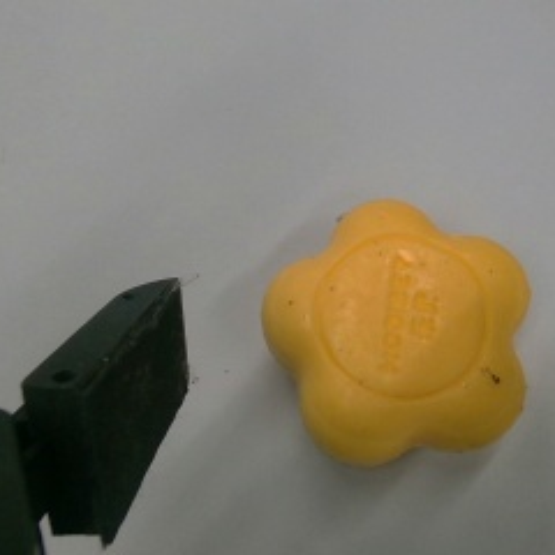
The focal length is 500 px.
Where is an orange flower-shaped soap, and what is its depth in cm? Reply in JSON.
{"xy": [394, 313], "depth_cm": 11.2}
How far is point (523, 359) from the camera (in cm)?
14.3
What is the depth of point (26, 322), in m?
0.151
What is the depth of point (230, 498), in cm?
13.2
